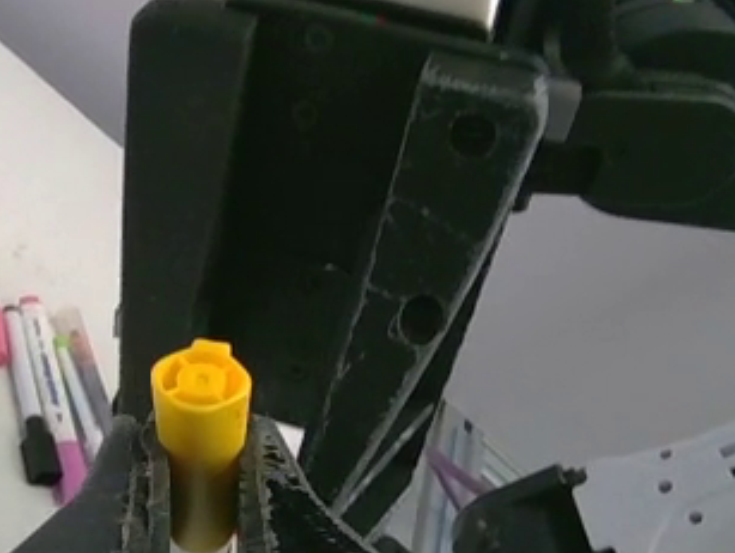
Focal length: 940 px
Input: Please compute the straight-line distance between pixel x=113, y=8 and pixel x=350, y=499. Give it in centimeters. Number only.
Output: 57.9
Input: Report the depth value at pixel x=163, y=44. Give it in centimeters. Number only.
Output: 16.3
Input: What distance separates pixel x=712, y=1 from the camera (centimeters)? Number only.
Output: 27.3
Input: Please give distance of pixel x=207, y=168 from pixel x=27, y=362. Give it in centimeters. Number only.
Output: 31.3
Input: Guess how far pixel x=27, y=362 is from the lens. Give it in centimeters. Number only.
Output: 44.3
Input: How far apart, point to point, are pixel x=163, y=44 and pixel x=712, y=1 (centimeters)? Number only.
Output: 17.0
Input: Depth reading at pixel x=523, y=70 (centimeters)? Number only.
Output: 16.7
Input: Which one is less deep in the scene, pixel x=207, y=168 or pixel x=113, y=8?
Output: pixel x=207, y=168
